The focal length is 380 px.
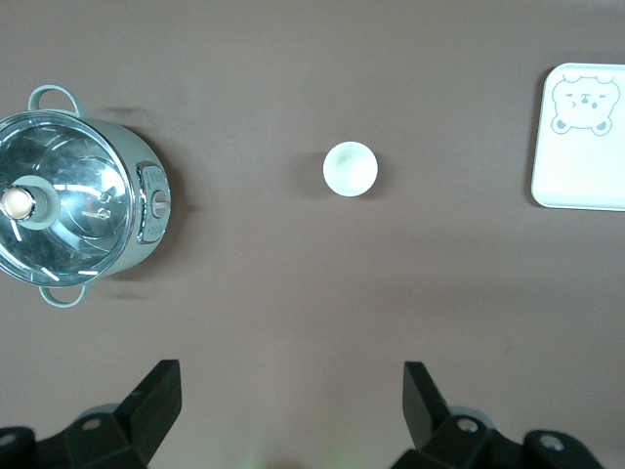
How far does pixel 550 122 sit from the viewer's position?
594mm

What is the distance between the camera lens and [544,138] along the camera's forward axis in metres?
0.60

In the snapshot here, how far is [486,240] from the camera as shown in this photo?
0.63 m

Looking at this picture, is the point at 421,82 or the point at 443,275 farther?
the point at 443,275

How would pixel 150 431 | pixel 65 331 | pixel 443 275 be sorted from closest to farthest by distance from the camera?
pixel 150 431 < pixel 443 275 < pixel 65 331

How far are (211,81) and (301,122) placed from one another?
6.33 inches

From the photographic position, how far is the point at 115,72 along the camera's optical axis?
0.62 meters

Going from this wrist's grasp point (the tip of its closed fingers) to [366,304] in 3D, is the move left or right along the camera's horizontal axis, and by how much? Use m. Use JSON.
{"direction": "right", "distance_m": 0.098}

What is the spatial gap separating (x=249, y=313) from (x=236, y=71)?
40.5 centimetres

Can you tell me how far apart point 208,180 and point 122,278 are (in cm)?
23.6

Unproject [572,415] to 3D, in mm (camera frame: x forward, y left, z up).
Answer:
(664, -455, -313)

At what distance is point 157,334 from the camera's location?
0.68 m

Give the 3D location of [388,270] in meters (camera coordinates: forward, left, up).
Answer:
(0.643, -0.123, -0.053)

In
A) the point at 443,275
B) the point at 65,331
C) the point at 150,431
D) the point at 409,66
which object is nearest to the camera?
the point at 150,431

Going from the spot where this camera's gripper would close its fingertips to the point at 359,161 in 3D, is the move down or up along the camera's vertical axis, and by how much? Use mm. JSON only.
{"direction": "up", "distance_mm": 173}

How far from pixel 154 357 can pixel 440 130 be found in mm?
634

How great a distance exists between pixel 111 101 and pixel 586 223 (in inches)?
31.90

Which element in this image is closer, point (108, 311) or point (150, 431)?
point (150, 431)

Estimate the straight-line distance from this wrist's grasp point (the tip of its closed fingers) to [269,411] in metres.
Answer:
0.59

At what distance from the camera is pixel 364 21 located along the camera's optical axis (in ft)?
1.94

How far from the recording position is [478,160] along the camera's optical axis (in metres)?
0.61

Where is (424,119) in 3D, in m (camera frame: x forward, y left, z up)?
(0.607, -0.175, 0.191)

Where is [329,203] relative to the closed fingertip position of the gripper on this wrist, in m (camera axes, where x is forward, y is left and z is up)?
(0.468, -0.034, 0.121)

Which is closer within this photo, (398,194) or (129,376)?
(398,194)

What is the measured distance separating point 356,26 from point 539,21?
0.28m

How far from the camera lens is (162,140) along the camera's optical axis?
0.63 m

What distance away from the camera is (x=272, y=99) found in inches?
24.13
